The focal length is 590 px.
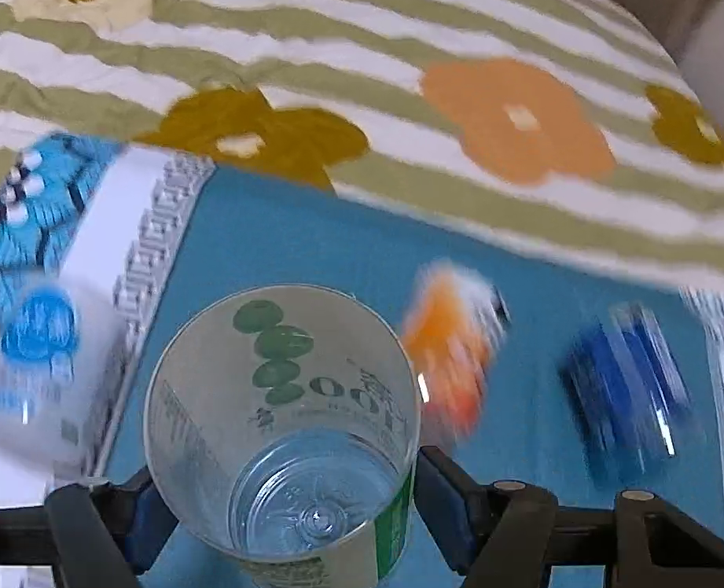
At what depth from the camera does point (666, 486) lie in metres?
0.33

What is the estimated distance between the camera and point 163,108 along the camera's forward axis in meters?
0.65

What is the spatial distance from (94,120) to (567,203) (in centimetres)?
58.5

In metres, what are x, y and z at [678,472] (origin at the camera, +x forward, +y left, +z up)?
(0.336, -0.213, -0.113)

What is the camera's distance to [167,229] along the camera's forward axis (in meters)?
0.34

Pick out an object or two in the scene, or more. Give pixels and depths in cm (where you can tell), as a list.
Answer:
- white-and-blue cup [47,365]: 21.9 cm
- green label [392,534]
- blue cloth [519,435]: 32.2 cm

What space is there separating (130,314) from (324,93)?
1.632 feet

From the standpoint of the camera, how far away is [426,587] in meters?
0.27

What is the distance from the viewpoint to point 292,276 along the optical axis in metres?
0.34

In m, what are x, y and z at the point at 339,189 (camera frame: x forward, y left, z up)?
(0.633, 0.024, 0.113)

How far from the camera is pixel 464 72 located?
0.80m

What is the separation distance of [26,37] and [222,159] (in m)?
0.37

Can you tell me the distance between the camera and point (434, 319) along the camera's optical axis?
0.28 meters

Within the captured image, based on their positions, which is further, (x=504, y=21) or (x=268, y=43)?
(x=504, y=21)

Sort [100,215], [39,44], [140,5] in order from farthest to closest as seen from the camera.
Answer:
[140,5], [39,44], [100,215]

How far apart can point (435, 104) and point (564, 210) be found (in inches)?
8.55

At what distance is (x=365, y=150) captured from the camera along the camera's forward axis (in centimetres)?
67.7

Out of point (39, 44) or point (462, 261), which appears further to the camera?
point (39, 44)
